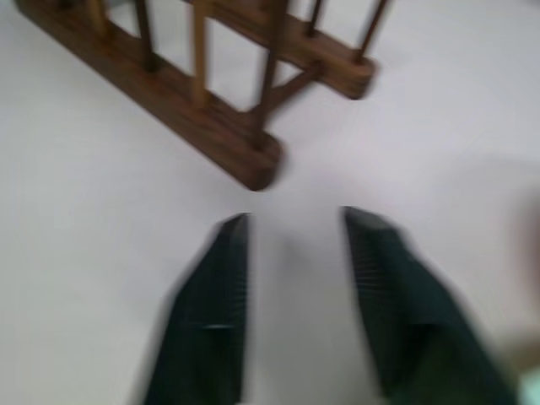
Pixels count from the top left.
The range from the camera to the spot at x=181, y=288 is 6.9 centimeters.
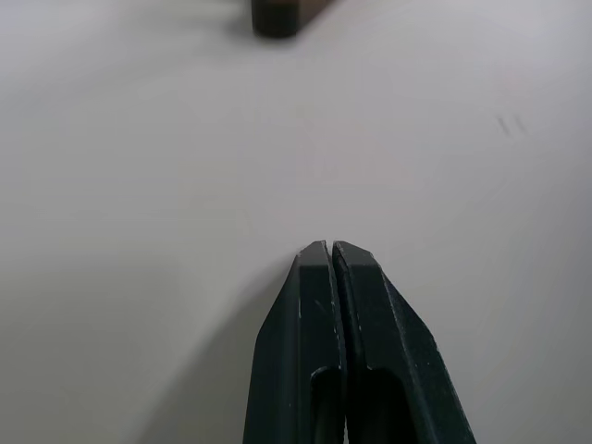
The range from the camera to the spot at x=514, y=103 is 14.7 centimeters.
